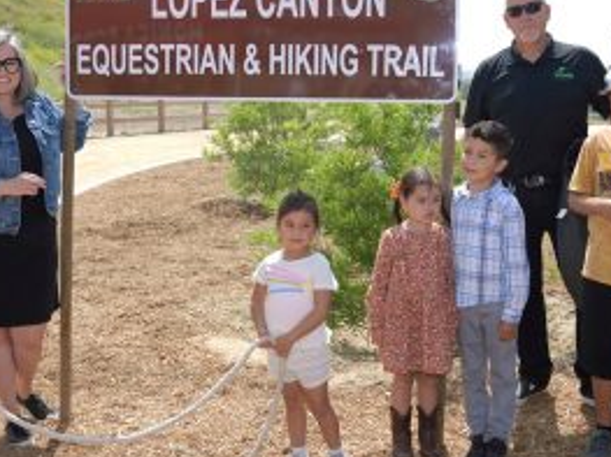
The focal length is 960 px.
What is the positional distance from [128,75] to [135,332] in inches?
109

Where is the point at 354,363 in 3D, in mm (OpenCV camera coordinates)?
(336, 947, 6881)

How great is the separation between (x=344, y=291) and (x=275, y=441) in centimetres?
189

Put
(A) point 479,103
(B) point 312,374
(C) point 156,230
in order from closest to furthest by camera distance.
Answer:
1. (B) point 312,374
2. (A) point 479,103
3. (C) point 156,230

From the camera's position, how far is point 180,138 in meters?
27.2

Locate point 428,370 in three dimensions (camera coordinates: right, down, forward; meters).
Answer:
(0.59, 0.68, 4.74)

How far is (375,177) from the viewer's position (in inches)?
288

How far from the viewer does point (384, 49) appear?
15.9ft

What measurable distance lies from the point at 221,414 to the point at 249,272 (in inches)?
149

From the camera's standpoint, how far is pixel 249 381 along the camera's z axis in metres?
6.34

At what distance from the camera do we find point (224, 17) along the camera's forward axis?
4.97 m

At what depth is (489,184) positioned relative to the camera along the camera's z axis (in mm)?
4728

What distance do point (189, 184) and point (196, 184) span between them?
0.12 meters

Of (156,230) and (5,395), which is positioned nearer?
(5,395)

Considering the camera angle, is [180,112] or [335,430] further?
[180,112]

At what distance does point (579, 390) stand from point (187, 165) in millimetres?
13762

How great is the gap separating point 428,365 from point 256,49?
181cm

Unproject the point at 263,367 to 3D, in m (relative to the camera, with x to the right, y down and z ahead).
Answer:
(-0.29, 0.95, 6.63)

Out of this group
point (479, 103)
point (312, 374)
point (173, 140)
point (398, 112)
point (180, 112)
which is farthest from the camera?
point (180, 112)

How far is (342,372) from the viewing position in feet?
21.8

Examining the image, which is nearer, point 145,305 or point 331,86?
point 331,86

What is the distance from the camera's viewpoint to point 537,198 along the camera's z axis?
5.41 meters

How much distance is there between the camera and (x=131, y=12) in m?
5.10
